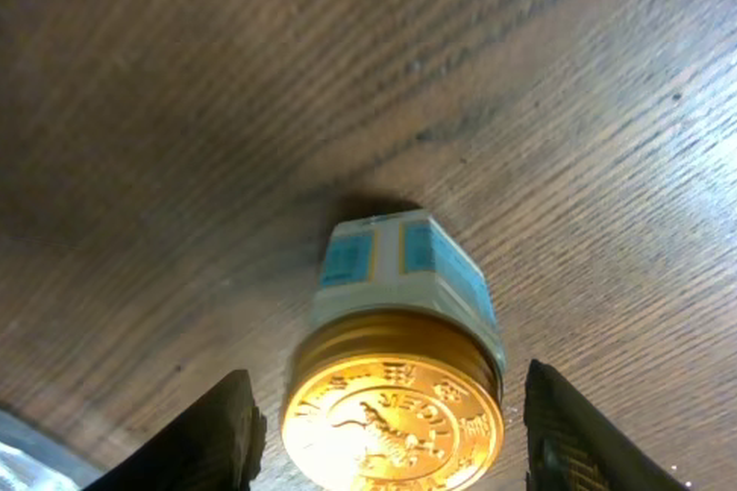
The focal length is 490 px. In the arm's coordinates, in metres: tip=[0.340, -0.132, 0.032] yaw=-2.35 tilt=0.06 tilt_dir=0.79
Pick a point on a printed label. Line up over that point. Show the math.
Printed label: pixel (349, 249)
Spot straight below the gripper: (369, 396)
Offset right in the image: about -0.006 m
Offset up in the image: about 0.016 m
Image right, in the arm's axes = (cos(yaw), sin(yaw)) = (cos(-2.35), sin(-2.35)) = (-0.703, -0.711)
Image up, in the arm's axes = (-sin(yaw), cos(yaw)) = (0.711, -0.703)
Move = offset right * image right + offset up * image up = -0.006 * (-0.703, -0.711) + 0.016 * (0.711, -0.703) = (0.016, -0.007) m
New position = tip + move = (0.340, -0.132) + (0.016, -0.007) = (0.356, -0.139) m
Length of the move = sqrt(0.016^2 + (-0.007)^2) = 0.017 m
Lined up before moving (within 0.02 m)? 0.017 < 0.02, so yes
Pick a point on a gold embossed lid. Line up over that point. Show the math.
Gold embossed lid: pixel (393, 420)
Spot straight below the gripper: (369, 396)
Offset right in the image: about 0.005 m
Offset up in the image: about -0.001 m
Image right, in the arm's axes = (cos(yaw), sin(yaw)) = (cos(-2.35), sin(-2.35)) = (-0.703, -0.711)
Image up, in the arm's axes = (-sin(yaw), cos(yaw)) = (0.711, -0.703)
Move = offset right * image right + offset up * image up = 0.005 * (-0.703, -0.711) + (-0.001) * (0.711, -0.703) = (-0.004, -0.003) m
New position = tip + move = (0.340, -0.132) + (-0.004, -0.003) = (0.336, -0.135) m
Length of the move = sqrt((-0.004)^2 + (-0.003)^2) = 0.005 m
Lined up before moving (within 0.02 m)? 0.005 < 0.02, so yes
